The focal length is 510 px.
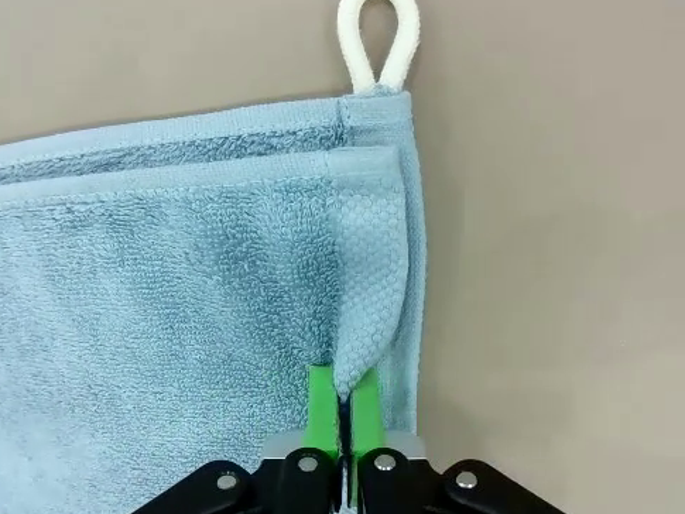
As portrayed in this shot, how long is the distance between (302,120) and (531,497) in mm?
106

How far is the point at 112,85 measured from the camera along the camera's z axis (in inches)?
5.19

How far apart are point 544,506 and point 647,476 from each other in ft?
0.410

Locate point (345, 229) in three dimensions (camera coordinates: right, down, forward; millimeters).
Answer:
(1, -7, 129)

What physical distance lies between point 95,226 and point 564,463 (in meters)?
0.178

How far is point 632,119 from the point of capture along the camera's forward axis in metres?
0.130

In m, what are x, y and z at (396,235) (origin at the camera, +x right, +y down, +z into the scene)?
(0.014, -0.006, 0.129)

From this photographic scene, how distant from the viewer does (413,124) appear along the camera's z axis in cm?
13.3

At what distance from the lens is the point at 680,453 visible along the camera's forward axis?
0.541 feet

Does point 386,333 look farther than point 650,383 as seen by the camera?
No

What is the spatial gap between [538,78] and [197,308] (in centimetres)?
11.5

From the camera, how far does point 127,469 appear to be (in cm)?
15.9

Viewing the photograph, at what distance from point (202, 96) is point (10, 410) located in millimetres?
134

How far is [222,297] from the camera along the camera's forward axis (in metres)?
0.139

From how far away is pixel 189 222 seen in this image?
13.3 centimetres

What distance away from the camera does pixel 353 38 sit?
0.125 meters

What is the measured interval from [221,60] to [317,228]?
2.10 inches

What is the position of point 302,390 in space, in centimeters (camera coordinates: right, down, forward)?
(-1.1, 3.9, 14.6)

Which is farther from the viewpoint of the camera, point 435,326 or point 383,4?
point 435,326

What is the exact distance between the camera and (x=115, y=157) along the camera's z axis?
0.445 ft
